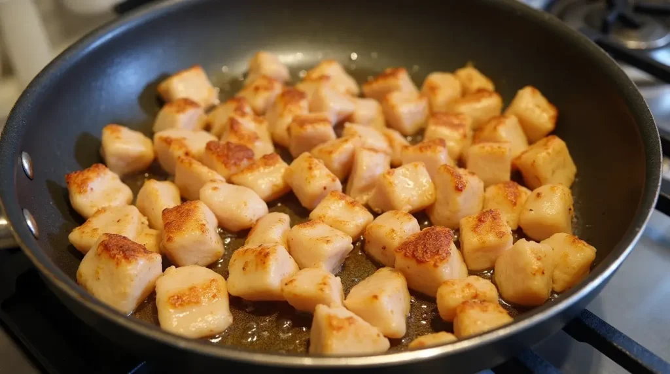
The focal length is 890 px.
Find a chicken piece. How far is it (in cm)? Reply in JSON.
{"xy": [119, 271], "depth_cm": 34.9}
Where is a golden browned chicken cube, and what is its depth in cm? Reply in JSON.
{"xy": [343, 334], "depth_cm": 32.0}
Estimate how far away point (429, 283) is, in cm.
36.6
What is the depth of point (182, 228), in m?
0.38
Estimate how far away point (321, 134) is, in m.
0.43
